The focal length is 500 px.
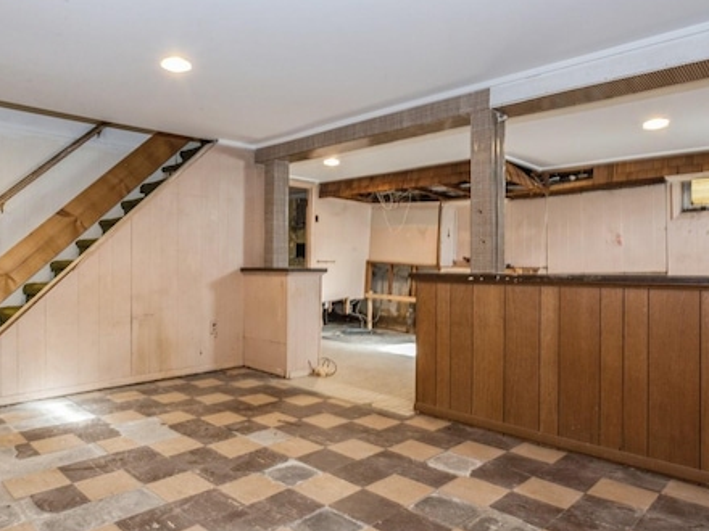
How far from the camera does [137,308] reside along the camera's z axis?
434 cm

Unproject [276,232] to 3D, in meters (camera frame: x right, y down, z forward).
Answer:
(-0.80, -0.33, 5.05)

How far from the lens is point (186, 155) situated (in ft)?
17.2

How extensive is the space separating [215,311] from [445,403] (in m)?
2.46

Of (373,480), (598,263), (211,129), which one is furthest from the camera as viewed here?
(598,263)

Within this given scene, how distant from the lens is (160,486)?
233 centimetres

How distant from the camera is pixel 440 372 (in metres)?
3.59

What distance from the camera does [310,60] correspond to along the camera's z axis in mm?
2969

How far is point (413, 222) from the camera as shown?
8306 mm

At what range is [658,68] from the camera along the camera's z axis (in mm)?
2763

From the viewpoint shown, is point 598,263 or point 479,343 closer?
point 479,343

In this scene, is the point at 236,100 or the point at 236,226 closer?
the point at 236,100

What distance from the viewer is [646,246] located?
646cm

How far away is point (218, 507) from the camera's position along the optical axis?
84.9 inches

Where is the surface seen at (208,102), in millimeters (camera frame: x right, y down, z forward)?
(-1095, -1221, 3707)

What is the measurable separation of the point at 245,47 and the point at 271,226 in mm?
2425

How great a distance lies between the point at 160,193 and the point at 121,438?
2.32 m

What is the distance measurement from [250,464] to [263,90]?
2428mm

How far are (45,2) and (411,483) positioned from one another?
2.85 meters

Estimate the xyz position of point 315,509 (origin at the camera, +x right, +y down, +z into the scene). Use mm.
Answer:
(-177, 1064, 2178)

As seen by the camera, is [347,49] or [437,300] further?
[437,300]

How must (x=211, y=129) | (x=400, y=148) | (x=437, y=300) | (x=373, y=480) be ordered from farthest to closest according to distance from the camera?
1. (x=400, y=148)
2. (x=211, y=129)
3. (x=437, y=300)
4. (x=373, y=480)

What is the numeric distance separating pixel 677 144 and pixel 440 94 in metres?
3.02
